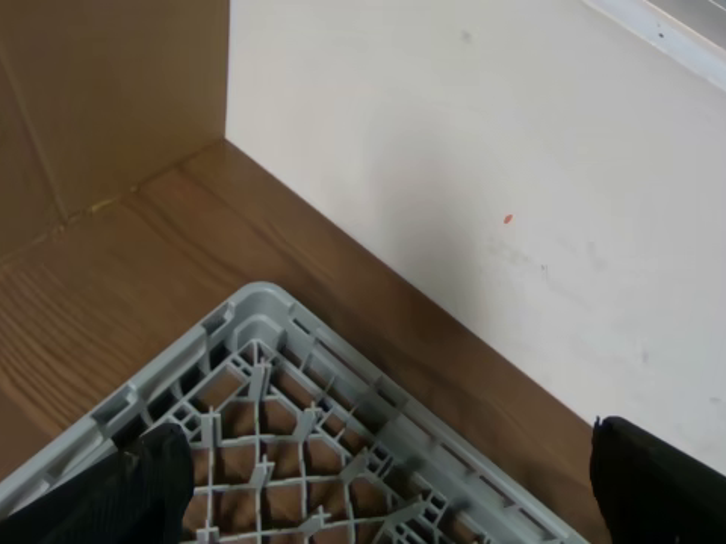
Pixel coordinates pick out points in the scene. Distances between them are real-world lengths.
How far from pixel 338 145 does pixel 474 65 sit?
187mm

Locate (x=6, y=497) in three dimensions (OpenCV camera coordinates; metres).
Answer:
(-0.218, 0.139, 0.308)

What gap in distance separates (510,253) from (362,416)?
0.210 m

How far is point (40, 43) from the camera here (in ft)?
1.250

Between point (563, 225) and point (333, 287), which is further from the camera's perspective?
point (333, 287)

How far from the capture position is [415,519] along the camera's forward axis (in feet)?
1.412

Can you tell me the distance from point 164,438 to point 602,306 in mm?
439

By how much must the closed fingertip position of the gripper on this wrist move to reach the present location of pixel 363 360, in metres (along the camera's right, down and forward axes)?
(-0.003, 0.040, 0.314)

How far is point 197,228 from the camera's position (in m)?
0.561

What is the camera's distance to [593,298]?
1.458ft

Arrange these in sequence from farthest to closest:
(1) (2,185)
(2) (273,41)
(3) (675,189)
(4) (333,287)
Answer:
1. (4) (333,287)
2. (2) (273,41)
3. (1) (2,185)
4. (3) (675,189)

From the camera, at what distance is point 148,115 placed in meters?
0.518

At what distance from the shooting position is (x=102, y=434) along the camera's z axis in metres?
0.361

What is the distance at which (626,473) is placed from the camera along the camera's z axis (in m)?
0.080

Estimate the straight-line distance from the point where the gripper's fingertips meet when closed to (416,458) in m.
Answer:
0.365

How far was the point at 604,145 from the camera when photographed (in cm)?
36.2

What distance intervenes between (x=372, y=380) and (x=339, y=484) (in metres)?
0.108

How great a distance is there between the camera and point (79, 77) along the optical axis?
42.7 cm

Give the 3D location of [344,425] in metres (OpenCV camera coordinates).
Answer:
(-0.017, 0.145, 0.464)

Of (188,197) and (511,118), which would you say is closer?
(511,118)

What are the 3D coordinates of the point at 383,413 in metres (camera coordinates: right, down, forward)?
(0.018, 0.123, 0.425)

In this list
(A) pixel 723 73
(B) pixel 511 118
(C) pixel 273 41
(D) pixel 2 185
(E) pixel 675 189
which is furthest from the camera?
(C) pixel 273 41

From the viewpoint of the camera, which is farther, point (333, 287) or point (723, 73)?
point (333, 287)

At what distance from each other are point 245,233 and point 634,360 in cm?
43.1

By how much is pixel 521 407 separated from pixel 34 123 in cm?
53.9

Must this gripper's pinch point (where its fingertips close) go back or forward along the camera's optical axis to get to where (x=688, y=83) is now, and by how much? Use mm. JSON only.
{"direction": "forward", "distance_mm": 212}

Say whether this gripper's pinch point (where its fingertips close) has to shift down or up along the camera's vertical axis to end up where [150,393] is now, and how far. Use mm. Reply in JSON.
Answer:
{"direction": "down", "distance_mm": 60}
